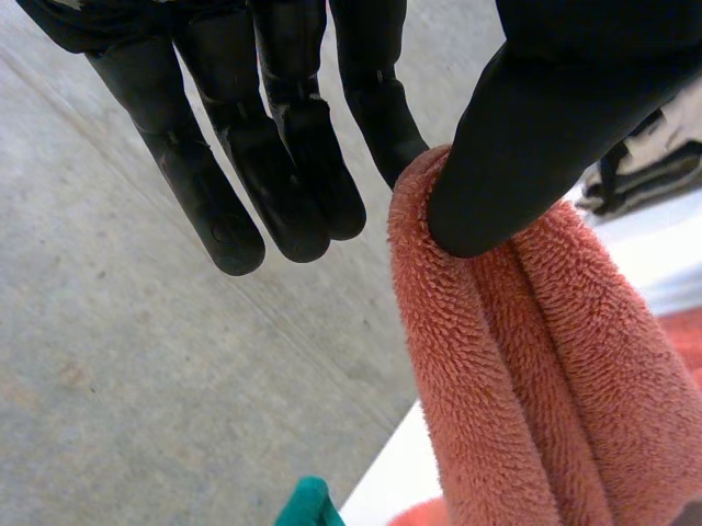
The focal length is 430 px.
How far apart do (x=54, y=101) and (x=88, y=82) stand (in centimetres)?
6.0

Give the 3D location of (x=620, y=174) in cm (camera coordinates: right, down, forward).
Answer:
(37.5, -12.9, 59.8)

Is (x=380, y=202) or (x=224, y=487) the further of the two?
(x=380, y=202)

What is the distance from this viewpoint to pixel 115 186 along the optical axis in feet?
2.143

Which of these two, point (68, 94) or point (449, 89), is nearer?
point (68, 94)

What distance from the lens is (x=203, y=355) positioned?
0.631m

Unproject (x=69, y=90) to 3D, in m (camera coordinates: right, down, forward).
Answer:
(-0.442, -0.277, 0.668)

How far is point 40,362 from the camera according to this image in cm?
55.9

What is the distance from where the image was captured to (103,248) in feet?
2.044

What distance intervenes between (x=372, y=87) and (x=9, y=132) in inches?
27.73

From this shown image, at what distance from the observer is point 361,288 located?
75.1cm

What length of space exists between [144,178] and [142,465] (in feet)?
1.376

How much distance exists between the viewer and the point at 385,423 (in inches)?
27.54

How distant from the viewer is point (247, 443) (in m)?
0.619

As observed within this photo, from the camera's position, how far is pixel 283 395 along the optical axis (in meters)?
0.656

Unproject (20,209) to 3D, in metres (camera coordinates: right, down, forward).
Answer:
(-0.466, -0.080, 0.599)

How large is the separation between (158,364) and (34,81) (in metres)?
0.475

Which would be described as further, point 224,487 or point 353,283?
point 353,283

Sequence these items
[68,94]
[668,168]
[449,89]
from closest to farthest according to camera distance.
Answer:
1. [668,168]
2. [68,94]
3. [449,89]

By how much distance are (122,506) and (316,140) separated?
607 mm

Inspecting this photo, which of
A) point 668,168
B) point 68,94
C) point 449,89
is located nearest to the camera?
point 668,168

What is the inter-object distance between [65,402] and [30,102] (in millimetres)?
449

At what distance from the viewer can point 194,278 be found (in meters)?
0.657
